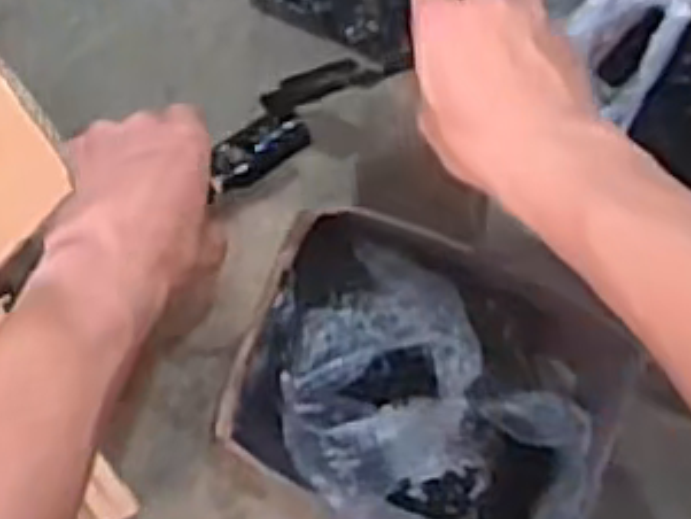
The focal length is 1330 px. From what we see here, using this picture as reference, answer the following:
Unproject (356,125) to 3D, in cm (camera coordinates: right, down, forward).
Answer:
(0.7, -8.3, 81.2)

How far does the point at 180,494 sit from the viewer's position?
809mm

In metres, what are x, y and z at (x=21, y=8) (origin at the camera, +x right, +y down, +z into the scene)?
(-0.196, -0.152, 0.786)

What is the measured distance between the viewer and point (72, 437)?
509mm

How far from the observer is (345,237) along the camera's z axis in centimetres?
77.4

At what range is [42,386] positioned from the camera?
50.8 cm

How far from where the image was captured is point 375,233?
2.531 feet

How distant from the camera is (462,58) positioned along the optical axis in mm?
605

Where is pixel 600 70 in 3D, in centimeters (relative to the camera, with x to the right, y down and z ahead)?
(14.1, -10.6, 73.7)

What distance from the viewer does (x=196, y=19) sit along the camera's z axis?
31.53 inches

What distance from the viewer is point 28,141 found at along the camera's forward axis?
0.55 m

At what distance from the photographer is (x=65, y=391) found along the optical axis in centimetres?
51.4
